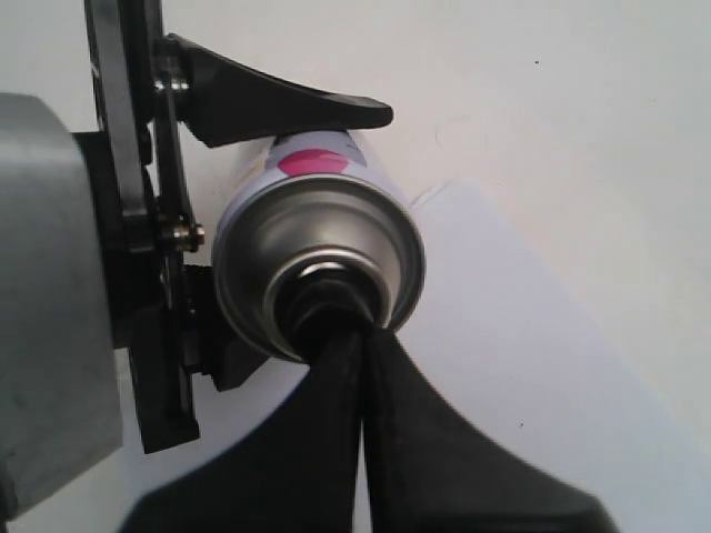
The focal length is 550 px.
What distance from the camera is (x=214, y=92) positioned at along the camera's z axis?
0.527 ft

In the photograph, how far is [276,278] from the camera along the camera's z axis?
0.474ft

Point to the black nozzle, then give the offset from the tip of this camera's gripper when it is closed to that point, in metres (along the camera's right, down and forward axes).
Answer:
(316, 299), offset (-0.011, -0.020, 0.015)

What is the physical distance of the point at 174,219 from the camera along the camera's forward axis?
16.0 centimetres

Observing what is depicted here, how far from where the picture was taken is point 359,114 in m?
0.182

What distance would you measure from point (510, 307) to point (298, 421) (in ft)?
0.647

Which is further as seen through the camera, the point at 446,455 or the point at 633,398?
the point at 633,398

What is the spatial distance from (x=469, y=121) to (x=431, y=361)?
0.139 meters

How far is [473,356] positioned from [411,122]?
0.143 meters

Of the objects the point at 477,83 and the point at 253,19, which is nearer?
the point at 477,83

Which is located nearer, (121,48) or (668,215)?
(121,48)

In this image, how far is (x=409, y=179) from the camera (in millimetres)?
305

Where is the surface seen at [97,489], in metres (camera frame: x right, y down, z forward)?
(-0.127, 0.121, 0.273)

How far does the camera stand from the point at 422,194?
29.8cm

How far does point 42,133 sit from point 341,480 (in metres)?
0.083

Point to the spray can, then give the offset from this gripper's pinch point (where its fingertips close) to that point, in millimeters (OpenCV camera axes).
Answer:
(322, 243), offset (-10, -34, 23)

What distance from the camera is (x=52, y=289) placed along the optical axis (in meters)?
0.099

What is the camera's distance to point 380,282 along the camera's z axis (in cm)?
14.4

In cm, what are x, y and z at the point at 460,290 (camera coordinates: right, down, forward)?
(5.2, 2.2, 26.8)
